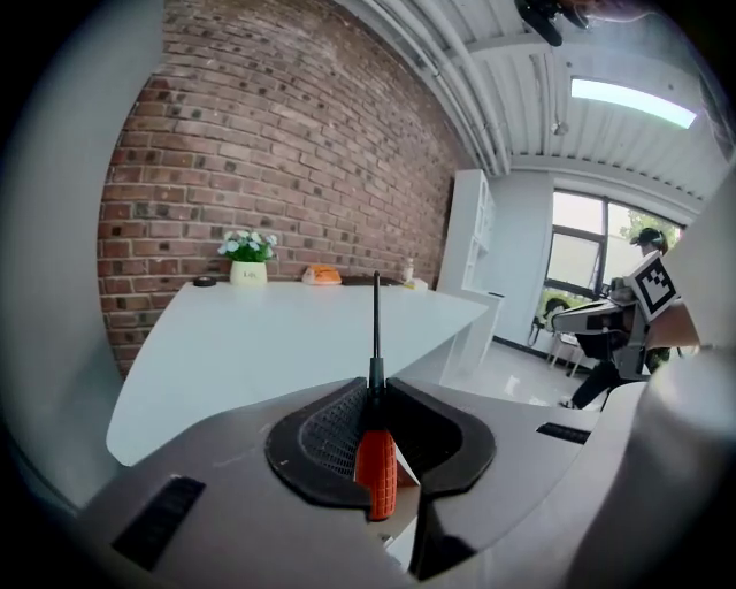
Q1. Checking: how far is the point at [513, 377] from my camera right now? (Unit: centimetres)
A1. ~145.5 centimetres

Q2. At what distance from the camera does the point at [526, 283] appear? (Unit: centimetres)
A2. ~201.6 centimetres

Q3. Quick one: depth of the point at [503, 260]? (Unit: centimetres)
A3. ~218.7 centimetres

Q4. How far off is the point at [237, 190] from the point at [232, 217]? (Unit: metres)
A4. ~0.098 metres

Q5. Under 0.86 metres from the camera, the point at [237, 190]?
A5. yes

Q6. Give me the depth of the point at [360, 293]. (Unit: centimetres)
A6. ~67.8 centimetres

